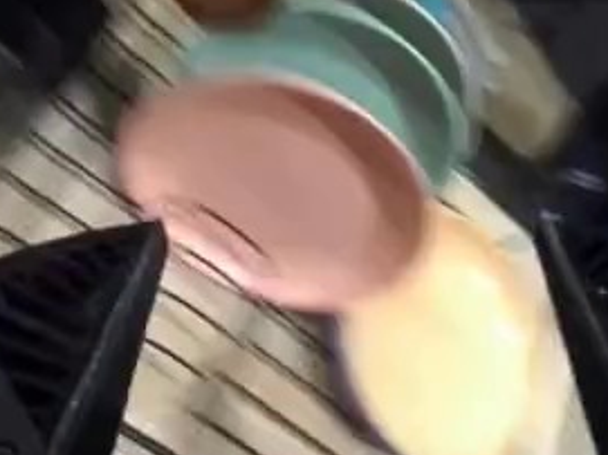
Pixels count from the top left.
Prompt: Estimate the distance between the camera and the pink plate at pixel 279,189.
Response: It's 465 millimeters away.

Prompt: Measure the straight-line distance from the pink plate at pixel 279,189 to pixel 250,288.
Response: 80 millimeters

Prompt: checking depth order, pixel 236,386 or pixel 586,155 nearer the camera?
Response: Pixel 236,386 is nearer.

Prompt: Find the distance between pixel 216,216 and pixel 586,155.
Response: The distance is about 1999 millimeters.

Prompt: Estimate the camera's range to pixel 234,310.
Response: The camera is 533 millimeters from pixel 234,310.

